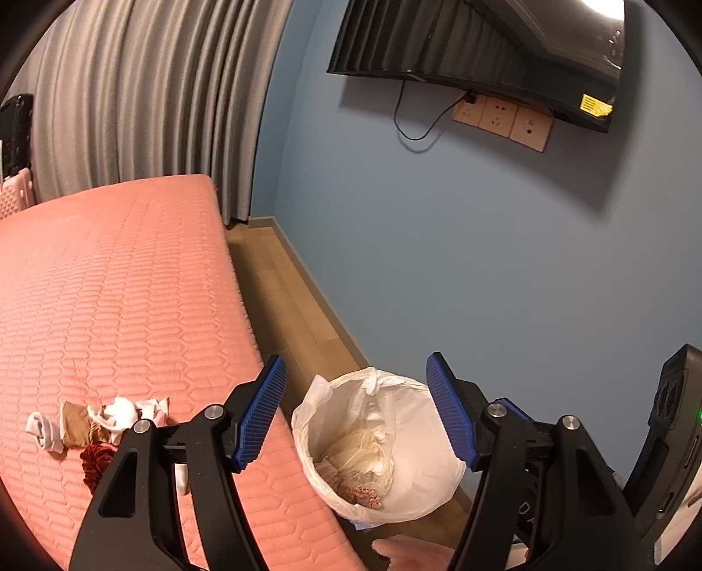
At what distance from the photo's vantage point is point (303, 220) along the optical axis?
1327mm

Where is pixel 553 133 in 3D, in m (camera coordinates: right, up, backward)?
(0.384, 0.297, -0.352)

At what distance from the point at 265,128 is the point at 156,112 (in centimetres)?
67.8

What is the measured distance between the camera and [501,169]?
47.5 cm

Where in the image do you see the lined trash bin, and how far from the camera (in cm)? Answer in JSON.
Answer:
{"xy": [382, 444], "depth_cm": 48.2}

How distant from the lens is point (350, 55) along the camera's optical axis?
64.3 centimetres

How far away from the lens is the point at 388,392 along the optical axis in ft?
1.385

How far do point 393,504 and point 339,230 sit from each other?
92.8 cm

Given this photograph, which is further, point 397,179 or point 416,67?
point 397,179

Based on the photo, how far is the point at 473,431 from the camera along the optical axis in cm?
6.9

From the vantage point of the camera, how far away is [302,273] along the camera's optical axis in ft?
4.533

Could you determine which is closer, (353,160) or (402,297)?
(402,297)

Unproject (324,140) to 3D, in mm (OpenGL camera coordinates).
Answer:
(-130, 635, -1047)

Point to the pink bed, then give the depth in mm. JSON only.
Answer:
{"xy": [132, 285], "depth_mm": 414}

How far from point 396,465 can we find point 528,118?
0.747 meters

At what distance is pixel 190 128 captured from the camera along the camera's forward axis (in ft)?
3.512

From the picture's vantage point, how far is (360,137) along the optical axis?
84.6 centimetres

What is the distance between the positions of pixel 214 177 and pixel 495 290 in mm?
1551

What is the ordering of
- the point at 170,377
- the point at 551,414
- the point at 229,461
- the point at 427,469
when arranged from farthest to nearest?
the point at 551,414 → the point at 427,469 → the point at 170,377 → the point at 229,461
